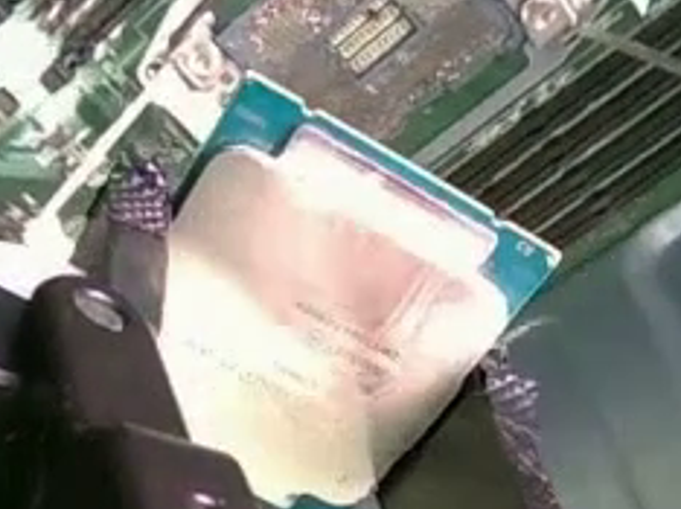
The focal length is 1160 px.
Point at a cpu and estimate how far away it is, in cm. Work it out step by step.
Position in the image: (336, 318)
Edges: (166, 227), (450, 398)
Apparent span = sqrt((450 - 166)**2 + (398 - 227)**2) = 332 px
Real span ~ 4.3 cm
Distance from the camera = focal length * real span / apparent span = 1160 * 4.3 / 332 = 15.0 cm
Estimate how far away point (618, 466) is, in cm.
26.6
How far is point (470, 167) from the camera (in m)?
0.31
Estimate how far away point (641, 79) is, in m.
0.29
